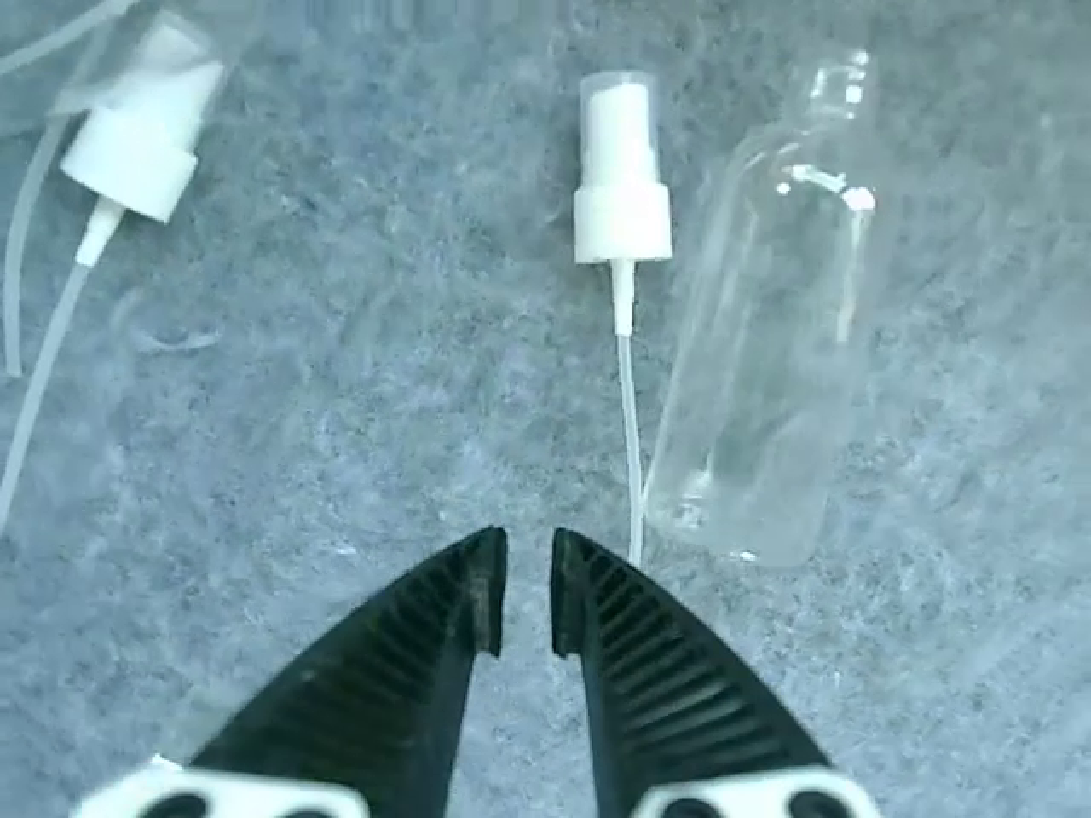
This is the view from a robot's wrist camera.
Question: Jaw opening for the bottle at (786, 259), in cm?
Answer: Best guess: 4.8 cm.

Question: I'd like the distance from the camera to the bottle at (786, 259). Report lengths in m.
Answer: The bottle at (786, 259) sits about 0.199 m away.

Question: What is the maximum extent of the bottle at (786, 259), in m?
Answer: It measures roughly 0.131 m.

